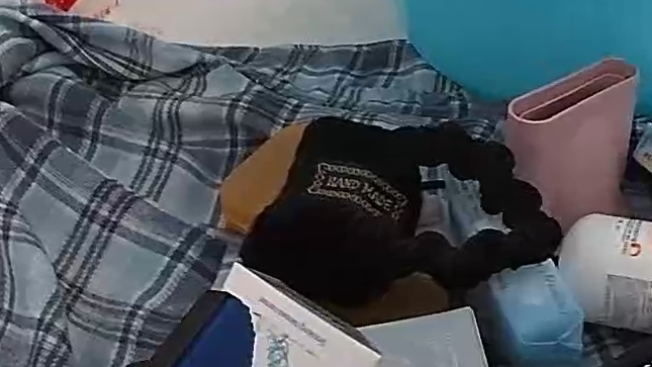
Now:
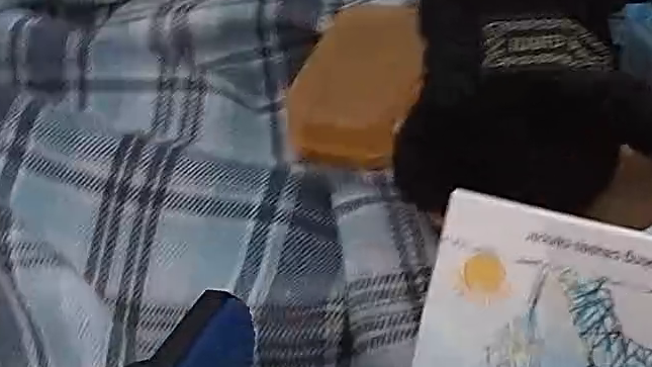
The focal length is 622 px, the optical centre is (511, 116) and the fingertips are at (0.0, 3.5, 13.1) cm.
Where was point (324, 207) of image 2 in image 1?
[216, 262]
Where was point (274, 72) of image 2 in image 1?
[233, 160]
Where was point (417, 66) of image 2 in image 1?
[284, 180]
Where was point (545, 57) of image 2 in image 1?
[343, 194]
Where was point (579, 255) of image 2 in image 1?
[279, 317]
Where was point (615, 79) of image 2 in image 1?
[377, 218]
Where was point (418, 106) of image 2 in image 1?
[266, 208]
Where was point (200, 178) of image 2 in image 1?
[142, 221]
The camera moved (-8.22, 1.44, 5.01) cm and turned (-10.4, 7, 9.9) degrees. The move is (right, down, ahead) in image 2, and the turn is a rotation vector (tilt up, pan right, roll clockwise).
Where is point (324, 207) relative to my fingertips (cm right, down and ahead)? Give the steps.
In image 1: (216, 262)
Lens distortion: too large to triangulate
Depth ≈ 16.1 cm
Right of the camera ≈ -5.0 cm
Down from the camera ≈ 2.5 cm
From the fingertips = (right, down, depth) - fingertips = (-5.0, 2.5, 16.1) - (0.0, 3.5, 13.1) = (-5.0, -1.0, 3.0) cm
Between the fingers? no
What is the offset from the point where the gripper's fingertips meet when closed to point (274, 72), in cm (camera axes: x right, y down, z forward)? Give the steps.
In image 1: (233, 160)
Lens distortion: too large to triangulate
Depth ≈ 20.8 cm
Right of the camera ≈ -8.4 cm
Down from the camera ≈ -1.6 cm
From the fingertips = (right, down, depth) - fingertips = (-8.4, -1.6, 20.8) - (0.0, 3.5, 13.1) = (-8.4, -5.1, 7.7) cm
Between the fingers? no
